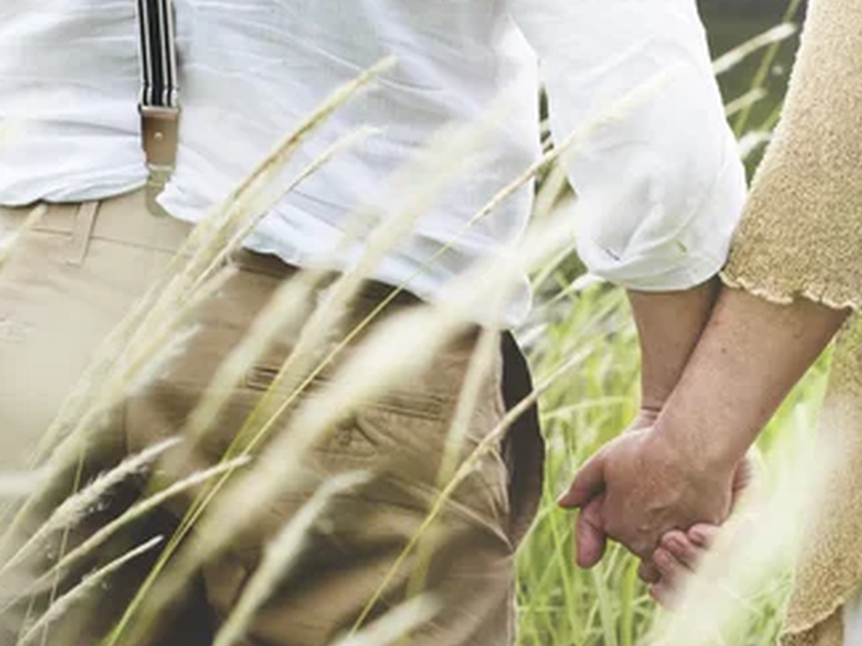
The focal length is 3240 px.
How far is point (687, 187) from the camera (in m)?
2.239
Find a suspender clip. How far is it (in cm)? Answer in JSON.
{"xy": [160, 150], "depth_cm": 216.6}
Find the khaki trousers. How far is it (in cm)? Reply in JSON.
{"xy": [160, 618], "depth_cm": 223.1}
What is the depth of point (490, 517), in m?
2.284
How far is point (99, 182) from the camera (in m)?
2.172
